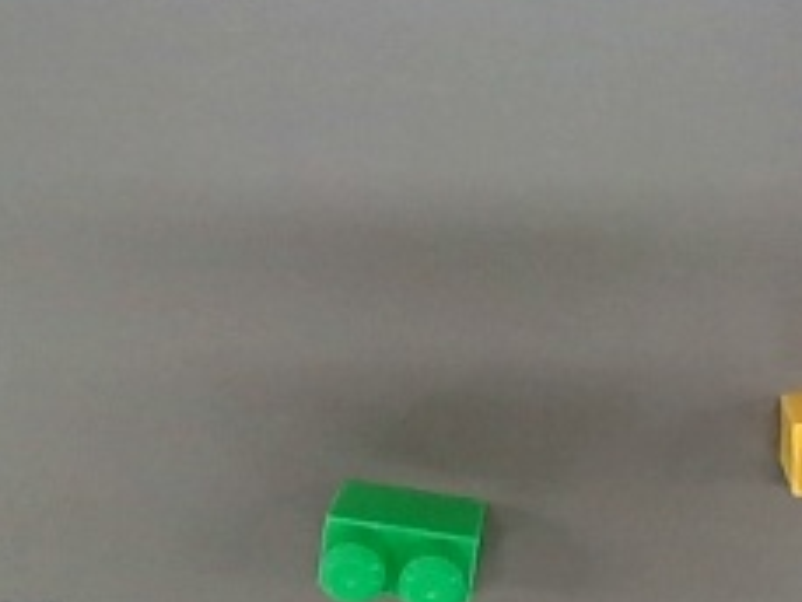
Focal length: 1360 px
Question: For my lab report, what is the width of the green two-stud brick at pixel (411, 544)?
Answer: 2.4 inches

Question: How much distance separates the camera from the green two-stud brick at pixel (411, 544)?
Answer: 21.4 inches

